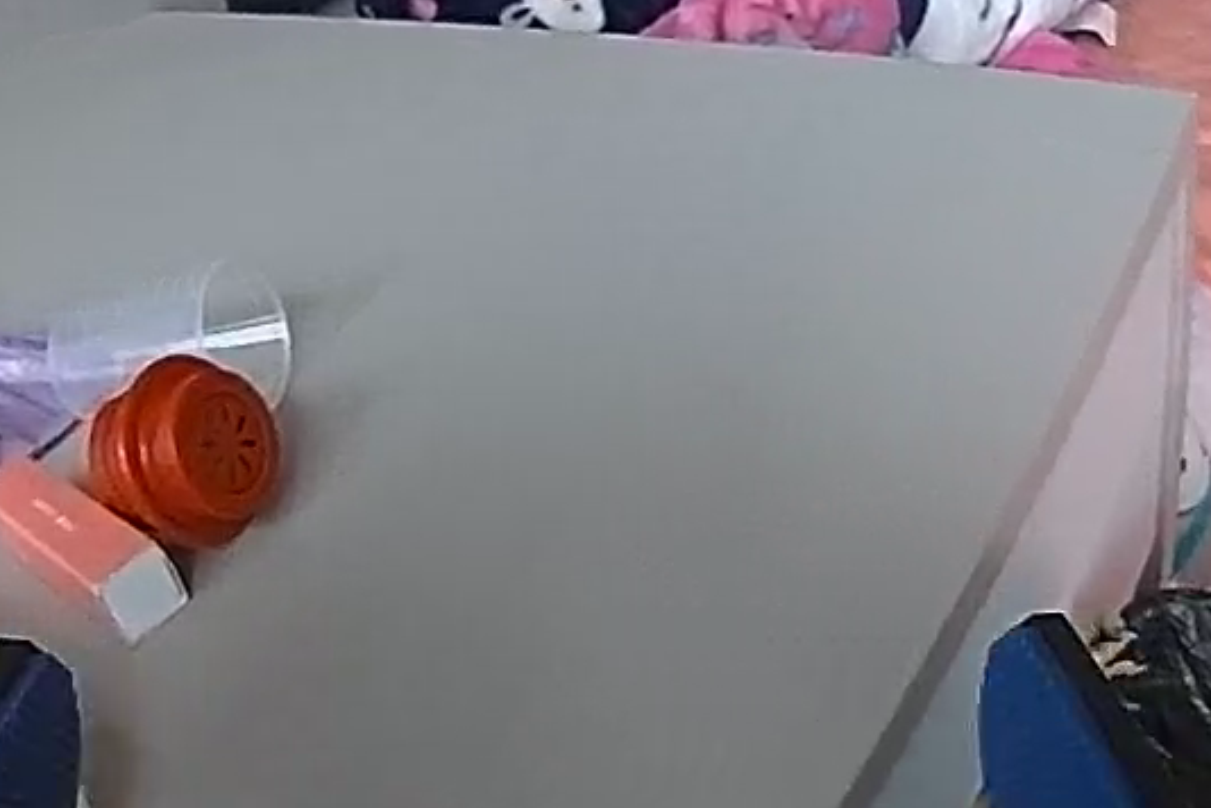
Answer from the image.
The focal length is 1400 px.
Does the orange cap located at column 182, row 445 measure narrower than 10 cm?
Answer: yes
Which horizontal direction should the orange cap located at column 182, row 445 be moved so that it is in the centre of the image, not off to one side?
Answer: right
